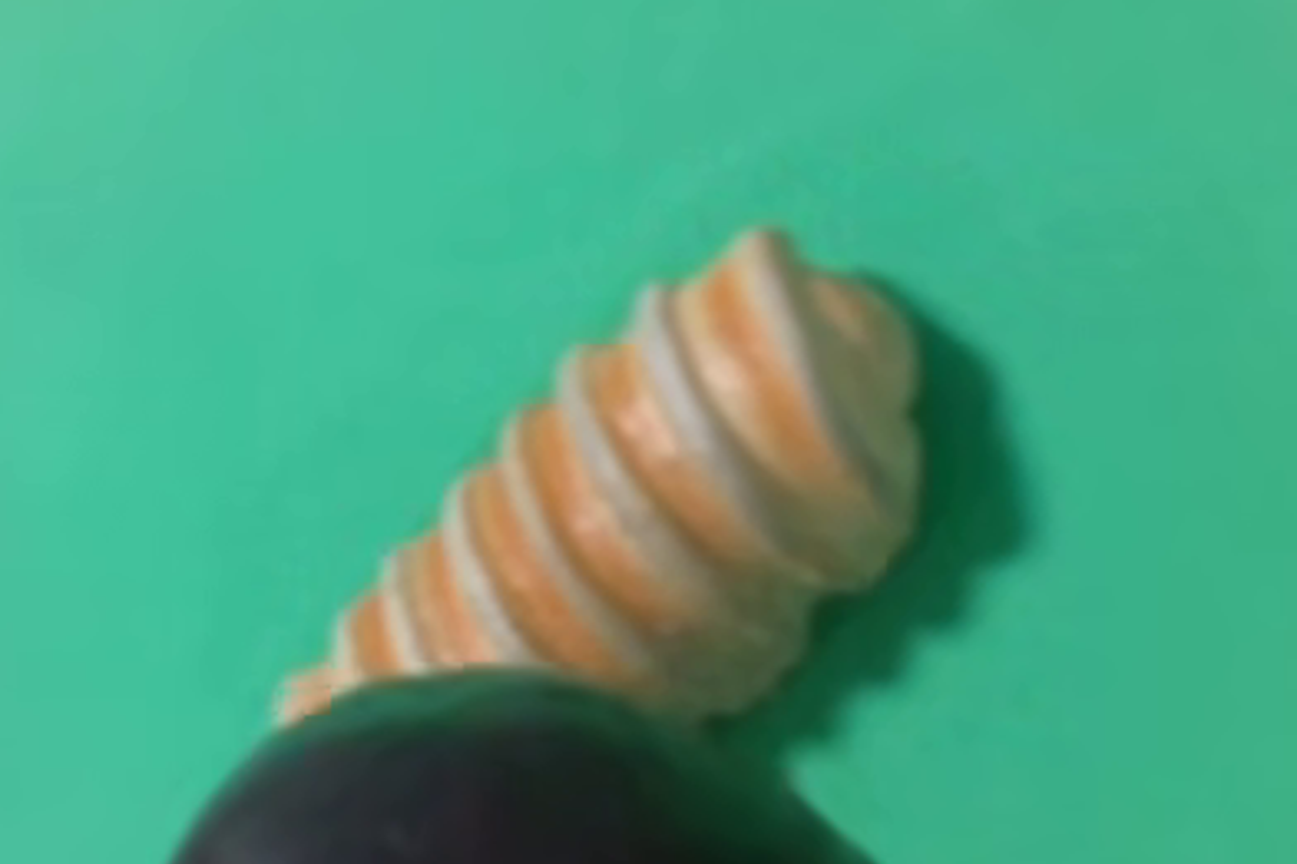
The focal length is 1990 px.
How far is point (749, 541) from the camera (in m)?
0.30
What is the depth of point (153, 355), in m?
0.46
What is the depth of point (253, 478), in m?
0.43
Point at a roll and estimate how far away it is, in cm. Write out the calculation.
Location: (643, 508)
Opposite edges: (506, 436), (770, 687)
Apparent span = √((770 − 506)² + (687 − 436)²) = 364 px
Real span ≈ 5.9 cm
Depth = focal length × real span / apparent span = 1990 × 5.9 / 364 = 32.3 cm
